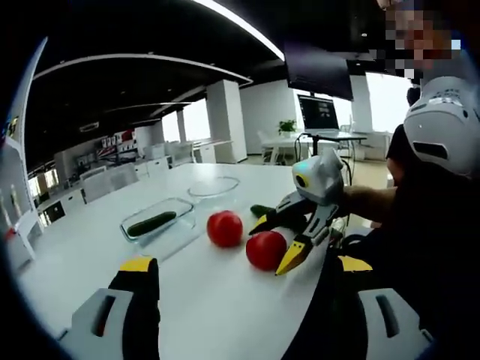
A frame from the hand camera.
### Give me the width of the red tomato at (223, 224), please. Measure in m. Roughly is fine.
about 0.07 meters

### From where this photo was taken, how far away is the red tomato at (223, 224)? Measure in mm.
about 294 millimeters

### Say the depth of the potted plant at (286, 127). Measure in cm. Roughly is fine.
about 271 centimeters

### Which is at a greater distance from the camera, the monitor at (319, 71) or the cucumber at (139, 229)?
the monitor

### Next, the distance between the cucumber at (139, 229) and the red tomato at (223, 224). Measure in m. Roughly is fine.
about 0.22 meters

